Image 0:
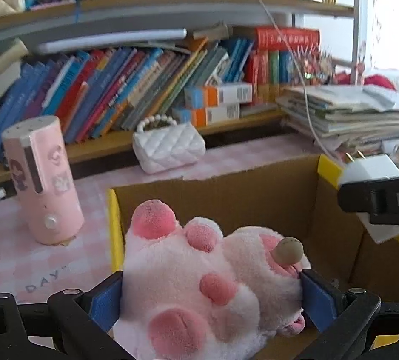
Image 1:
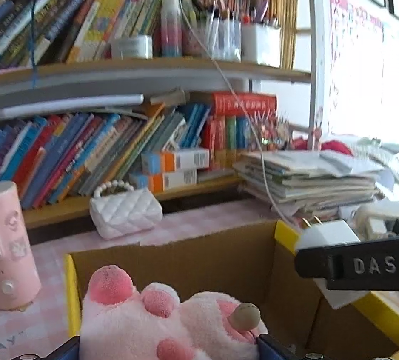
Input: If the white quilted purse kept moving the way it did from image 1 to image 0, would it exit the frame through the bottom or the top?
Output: the top
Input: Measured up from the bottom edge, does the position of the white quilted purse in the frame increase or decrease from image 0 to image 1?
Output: decrease
